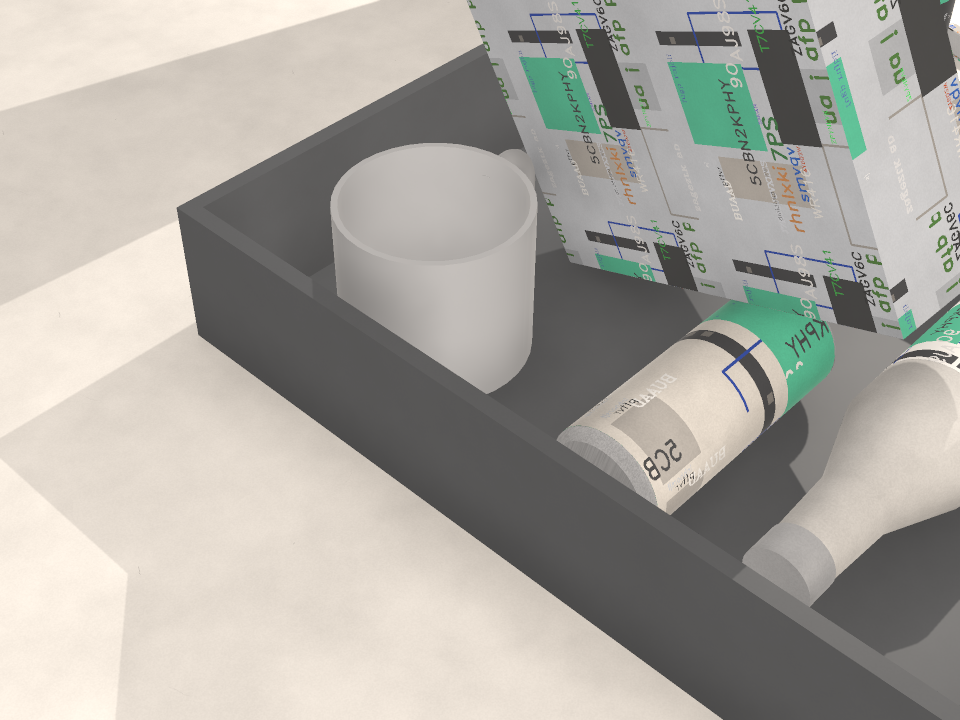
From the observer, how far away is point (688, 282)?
25.09 inches

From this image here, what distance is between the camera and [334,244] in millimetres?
619

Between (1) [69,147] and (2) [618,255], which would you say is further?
(1) [69,147]

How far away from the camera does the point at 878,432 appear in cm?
55.4

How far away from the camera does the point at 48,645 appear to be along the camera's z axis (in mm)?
545

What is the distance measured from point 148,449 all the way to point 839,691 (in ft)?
1.030

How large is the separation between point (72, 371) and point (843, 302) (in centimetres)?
34.8

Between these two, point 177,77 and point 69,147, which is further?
point 177,77

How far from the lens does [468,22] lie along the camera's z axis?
0.899 metres

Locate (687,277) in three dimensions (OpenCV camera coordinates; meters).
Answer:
(0.093, -0.037, 0.636)

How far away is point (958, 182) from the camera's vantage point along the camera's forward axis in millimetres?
539

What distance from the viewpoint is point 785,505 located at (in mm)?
595

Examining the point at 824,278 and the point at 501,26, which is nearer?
the point at 824,278

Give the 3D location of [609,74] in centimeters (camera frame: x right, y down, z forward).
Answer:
(5.4, -12.0, 59.6)

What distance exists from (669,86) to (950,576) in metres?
0.226

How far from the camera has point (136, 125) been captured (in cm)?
81.0

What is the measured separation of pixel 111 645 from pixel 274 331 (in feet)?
0.499
